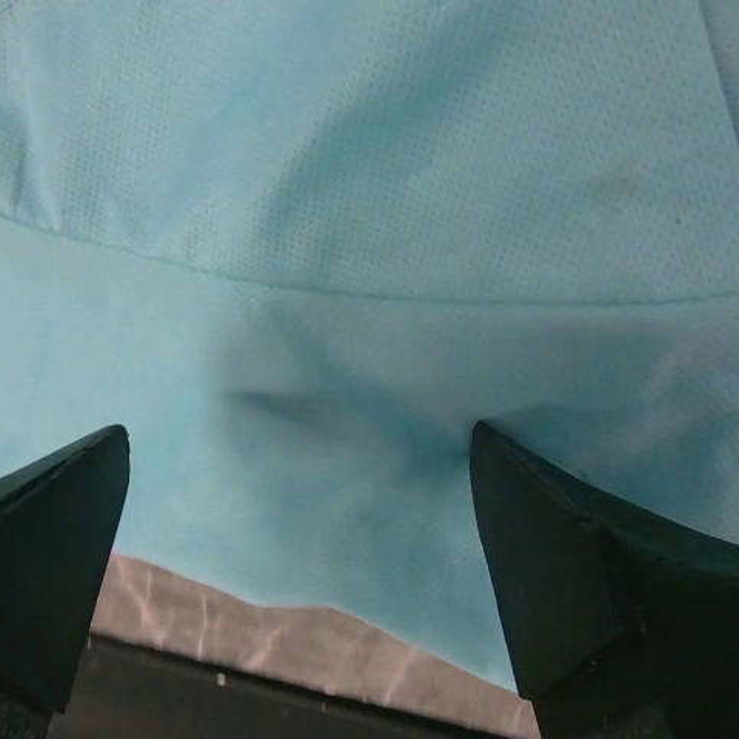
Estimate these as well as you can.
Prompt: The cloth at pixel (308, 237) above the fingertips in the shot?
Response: Yes.

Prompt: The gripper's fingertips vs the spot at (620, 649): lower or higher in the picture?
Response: Higher.

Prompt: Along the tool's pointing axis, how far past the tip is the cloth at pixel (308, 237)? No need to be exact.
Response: 3 cm.

